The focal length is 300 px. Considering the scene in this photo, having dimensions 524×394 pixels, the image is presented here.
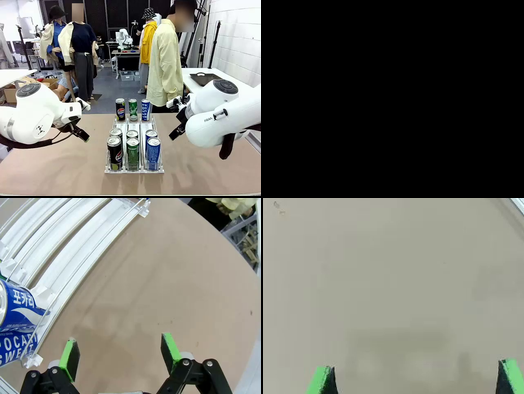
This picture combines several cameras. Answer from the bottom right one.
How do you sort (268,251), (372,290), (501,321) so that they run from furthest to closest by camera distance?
1. (268,251)
2. (372,290)
3. (501,321)

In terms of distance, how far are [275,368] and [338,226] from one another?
0.15 metres

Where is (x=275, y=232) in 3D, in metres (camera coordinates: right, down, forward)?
(-0.119, -0.063, 0.283)

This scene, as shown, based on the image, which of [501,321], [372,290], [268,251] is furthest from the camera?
[268,251]

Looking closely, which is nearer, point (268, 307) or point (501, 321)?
point (501, 321)

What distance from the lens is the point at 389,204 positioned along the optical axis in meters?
0.26

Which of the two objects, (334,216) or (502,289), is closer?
(502,289)

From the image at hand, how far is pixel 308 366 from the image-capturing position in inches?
10.36

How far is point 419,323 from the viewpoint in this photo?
0.25 m

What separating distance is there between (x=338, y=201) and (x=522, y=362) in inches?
8.63

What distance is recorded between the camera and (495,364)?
236mm

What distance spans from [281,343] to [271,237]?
10.7cm

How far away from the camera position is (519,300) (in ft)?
0.78

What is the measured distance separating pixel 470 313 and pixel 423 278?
0.05 meters

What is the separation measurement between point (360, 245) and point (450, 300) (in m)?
0.09

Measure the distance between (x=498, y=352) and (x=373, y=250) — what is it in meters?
0.14

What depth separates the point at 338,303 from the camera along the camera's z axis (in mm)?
264

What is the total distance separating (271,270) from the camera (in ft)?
0.92

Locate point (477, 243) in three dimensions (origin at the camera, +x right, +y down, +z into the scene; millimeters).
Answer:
(71, -44, 247)

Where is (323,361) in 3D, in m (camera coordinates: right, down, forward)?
(-0.062, 0.059, 0.261)

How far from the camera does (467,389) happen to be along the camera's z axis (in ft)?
0.78

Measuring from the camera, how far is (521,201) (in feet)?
0.77

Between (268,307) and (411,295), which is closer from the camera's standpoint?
(411,295)
